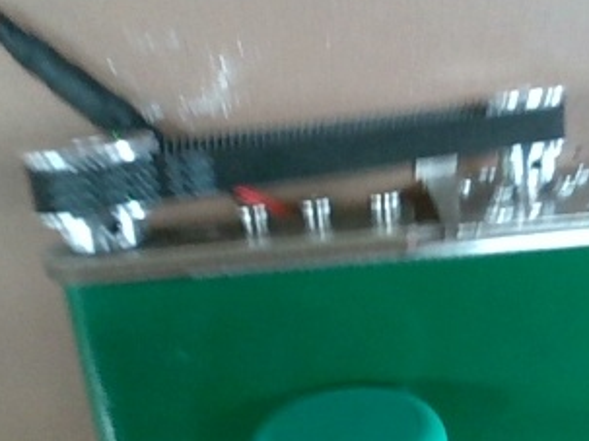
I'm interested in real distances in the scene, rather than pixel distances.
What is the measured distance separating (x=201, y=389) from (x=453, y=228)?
0.07 meters

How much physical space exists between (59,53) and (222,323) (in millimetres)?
102

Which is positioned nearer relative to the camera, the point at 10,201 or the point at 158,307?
the point at 158,307

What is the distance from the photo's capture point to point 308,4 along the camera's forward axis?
21.3 cm

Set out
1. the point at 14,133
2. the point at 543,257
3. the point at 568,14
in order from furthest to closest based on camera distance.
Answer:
the point at 14,133 > the point at 568,14 > the point at 543,257

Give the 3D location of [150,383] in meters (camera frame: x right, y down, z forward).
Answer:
(-0.032, 0.037, 0.171)

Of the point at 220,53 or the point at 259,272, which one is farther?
the point at 220,53

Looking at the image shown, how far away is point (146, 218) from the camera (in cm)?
17.0

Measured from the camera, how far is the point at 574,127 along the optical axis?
21.5 cm

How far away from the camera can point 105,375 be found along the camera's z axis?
0.17 metres

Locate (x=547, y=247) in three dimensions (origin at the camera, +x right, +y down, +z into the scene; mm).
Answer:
(53, 6, 155)

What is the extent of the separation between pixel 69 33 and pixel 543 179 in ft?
0.45

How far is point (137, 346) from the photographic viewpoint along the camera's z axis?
0.17 metres

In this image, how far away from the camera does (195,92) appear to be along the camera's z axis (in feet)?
0.73

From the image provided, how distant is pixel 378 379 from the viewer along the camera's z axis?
6.51 inches

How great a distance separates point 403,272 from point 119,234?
0.06 m

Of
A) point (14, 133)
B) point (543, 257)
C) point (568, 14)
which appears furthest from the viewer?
point (14, 133)

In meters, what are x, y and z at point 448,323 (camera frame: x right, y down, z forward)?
(0.033, 0.022, 0.160)

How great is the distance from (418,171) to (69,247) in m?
0.08

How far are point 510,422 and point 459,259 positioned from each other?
4.1 cm

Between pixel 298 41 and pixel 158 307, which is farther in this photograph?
pixel 298 41

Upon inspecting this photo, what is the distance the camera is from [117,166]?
164 mm

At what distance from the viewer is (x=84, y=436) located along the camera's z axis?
25.2cm
